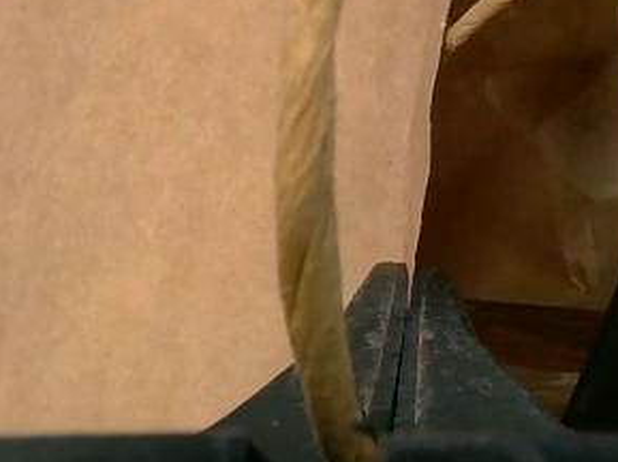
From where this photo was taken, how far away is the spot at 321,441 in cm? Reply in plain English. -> From where the picture was taken, the spot at 321,441 is about 7.5 centimetres away.
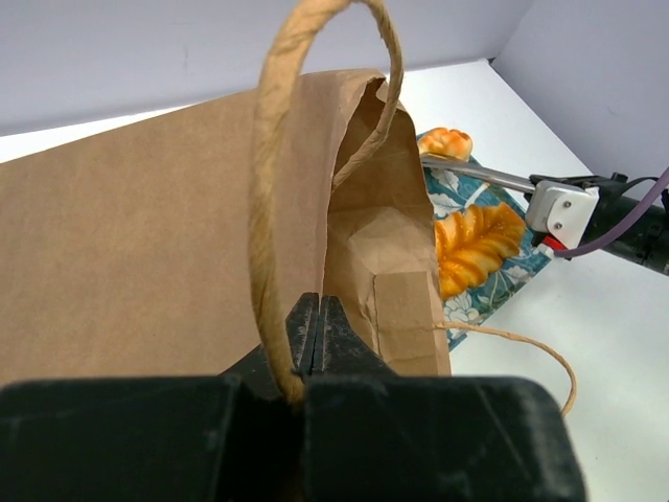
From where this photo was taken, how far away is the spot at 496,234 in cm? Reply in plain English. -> From where the picture was taken, the spot at 496,234 is about 52.8 centimetres away.
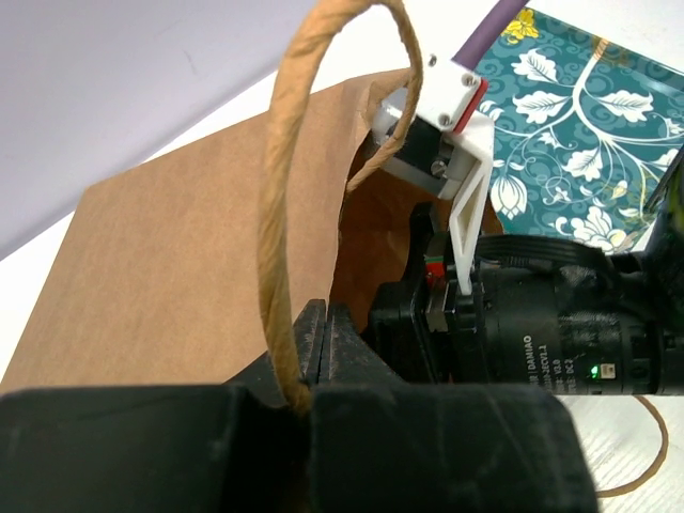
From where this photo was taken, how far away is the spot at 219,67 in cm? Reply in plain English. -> From where the picture was taken, the spot at 219,67 is about 48.2 centimetres away.
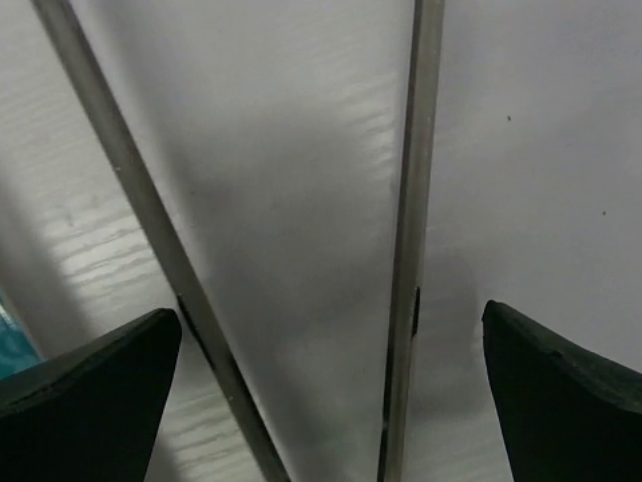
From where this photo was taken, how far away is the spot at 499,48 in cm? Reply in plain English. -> From where the picture was taken, the spot at 499,48 is about 14.9 centimetres away.
